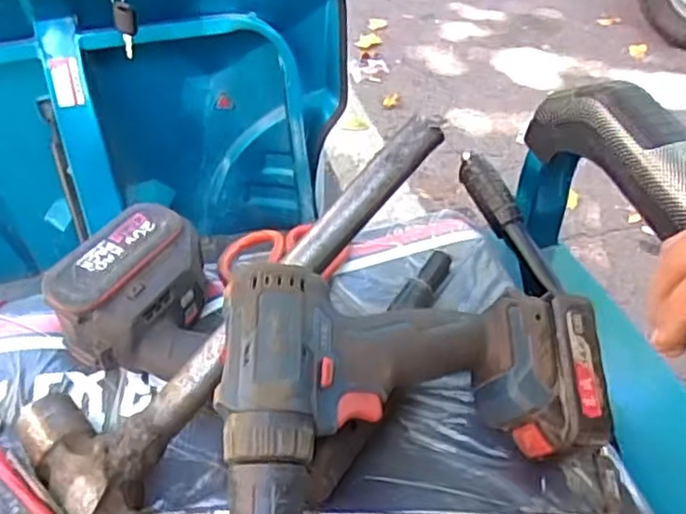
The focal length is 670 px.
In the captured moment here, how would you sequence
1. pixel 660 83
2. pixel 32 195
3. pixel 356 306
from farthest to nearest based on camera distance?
pixel 660 83 > pixel 32 195 > pixel 356 306

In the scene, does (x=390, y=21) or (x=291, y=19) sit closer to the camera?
(x=291, y=19)

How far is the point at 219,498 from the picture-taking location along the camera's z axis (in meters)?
0.42

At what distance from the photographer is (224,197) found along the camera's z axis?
112.7cm

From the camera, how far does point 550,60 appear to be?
206.6 centimetres

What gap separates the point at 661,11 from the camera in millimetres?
2041

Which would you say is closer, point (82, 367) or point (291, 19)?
point (82, 367)

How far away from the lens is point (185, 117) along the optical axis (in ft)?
3.34

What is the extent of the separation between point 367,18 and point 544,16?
1.983 ft

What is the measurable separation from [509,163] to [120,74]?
3.472 ft

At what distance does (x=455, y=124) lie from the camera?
1.83 m

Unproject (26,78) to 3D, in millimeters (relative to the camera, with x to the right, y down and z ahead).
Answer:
(-418, -236, 873)

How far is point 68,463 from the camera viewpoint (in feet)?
1.32

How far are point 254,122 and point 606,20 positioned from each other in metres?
1.65

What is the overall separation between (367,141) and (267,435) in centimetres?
150.3

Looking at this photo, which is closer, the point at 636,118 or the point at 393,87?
the point at 636,118

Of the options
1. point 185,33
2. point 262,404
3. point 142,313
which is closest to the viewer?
point 262,404

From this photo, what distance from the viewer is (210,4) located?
0.88 metres

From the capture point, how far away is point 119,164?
3.406ft

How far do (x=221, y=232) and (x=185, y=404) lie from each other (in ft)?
2.53

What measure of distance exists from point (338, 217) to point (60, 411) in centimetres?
21.4

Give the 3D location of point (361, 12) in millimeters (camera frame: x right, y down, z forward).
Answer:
(64, -856, 2319)

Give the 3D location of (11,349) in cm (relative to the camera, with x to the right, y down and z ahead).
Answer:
(-24.3, 6.7, 49.4)
